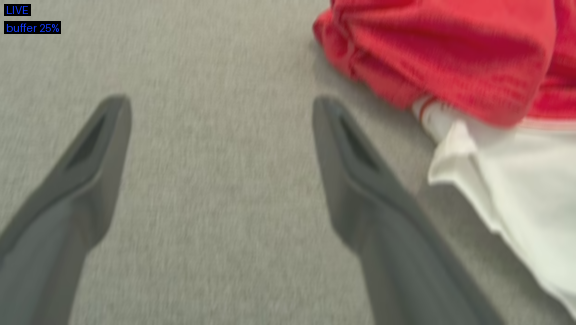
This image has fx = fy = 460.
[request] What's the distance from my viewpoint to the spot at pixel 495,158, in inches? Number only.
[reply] 9.7
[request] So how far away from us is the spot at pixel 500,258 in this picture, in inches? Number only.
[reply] 9.2
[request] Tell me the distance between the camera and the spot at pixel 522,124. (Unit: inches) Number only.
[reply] 9.9
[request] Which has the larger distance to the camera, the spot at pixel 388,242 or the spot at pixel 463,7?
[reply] spot at pixel 463,7
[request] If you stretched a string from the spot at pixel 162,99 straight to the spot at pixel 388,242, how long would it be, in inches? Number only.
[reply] 7.9
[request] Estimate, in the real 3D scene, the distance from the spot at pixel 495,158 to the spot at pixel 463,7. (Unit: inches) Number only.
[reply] 3.1
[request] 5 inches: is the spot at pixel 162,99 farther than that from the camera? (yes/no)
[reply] yes
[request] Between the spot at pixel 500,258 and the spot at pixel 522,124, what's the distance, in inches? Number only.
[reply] 2.8
